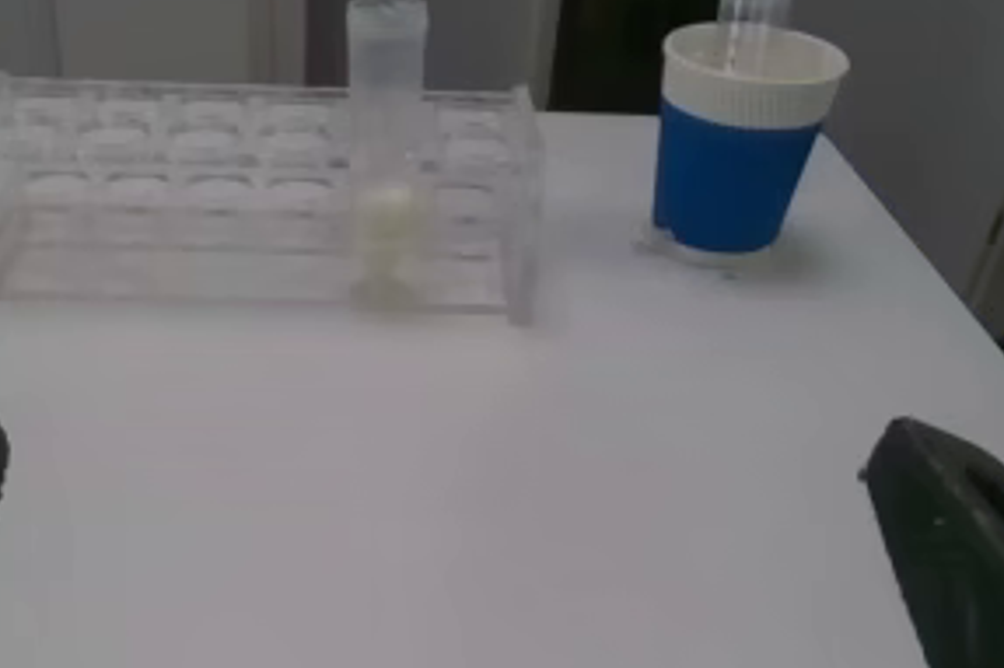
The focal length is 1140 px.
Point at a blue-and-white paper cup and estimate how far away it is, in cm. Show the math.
Position in the image: (743, 113)
Endpoints: (739, 256), (754, 68)
Span in pixels = √((754 − 739)² + (256 − 68)²) = 189 px
Real span ≈ 8.6 cm
Distance from the camera = focal length × real span / span in pixels = 1140 × 8.6 / 189 = 51.9 cm
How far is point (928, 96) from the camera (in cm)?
149.0
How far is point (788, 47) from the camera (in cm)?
50.3
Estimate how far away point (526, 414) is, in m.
0.431
